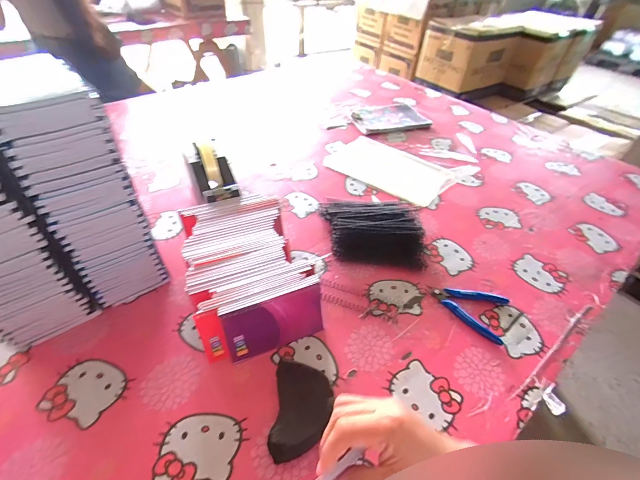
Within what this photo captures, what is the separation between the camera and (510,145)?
2.879 feet

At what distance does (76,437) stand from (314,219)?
444mm

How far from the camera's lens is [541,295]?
51.0 centimetres

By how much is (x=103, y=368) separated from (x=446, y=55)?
2.057 meters

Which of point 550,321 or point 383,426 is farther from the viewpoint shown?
point 550,321

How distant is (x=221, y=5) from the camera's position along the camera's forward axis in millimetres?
1762

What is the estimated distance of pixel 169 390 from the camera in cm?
38.3

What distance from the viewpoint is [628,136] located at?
69.79 inches

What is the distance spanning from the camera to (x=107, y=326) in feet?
1.442

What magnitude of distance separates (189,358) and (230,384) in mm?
68

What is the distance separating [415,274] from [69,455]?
0.492 metres

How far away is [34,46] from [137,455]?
1.701 metres

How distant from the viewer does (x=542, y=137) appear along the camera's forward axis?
34.89 inches

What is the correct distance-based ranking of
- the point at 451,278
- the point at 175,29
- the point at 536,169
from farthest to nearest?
1. the point at 175,29
2. the point at 536,169
3. the point at 451,278

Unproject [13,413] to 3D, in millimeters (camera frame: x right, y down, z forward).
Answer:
(-342, 193, 354)

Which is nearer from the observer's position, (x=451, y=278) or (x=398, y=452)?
(x=398, y=452)

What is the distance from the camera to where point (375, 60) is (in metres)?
2.241

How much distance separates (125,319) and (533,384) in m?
0.558

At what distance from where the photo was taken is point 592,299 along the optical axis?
510 millimetres

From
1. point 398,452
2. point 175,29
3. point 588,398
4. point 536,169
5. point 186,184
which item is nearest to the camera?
point 398,452

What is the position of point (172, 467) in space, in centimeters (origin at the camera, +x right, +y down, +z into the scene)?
(-15.4, 23.6, 33.0)

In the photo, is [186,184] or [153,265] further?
[186,184]

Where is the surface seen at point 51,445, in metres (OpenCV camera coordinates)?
(-0.286, 0.219, 0.338)
